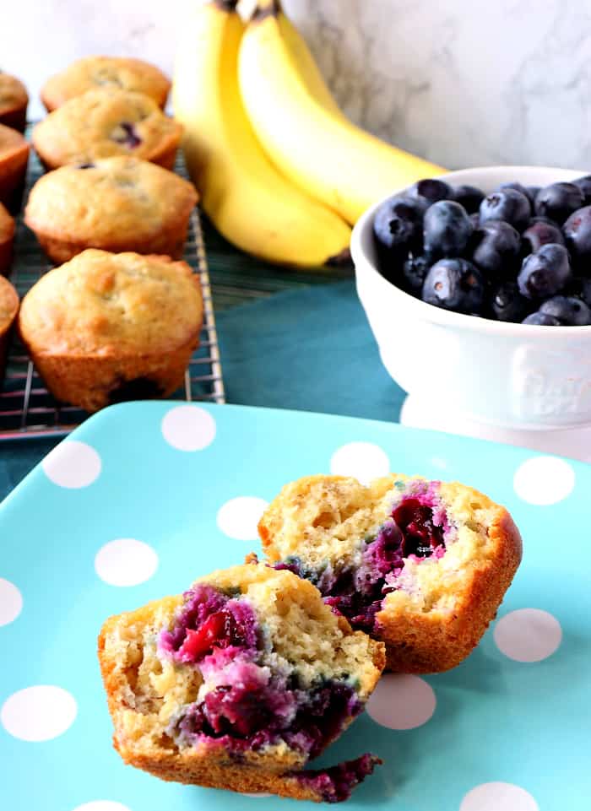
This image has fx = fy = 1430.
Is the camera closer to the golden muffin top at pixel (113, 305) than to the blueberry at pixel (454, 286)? no
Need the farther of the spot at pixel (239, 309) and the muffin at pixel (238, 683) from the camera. the spot at pixel (239, 309)
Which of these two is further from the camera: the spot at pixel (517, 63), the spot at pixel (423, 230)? the spot at pixel (517, 63)
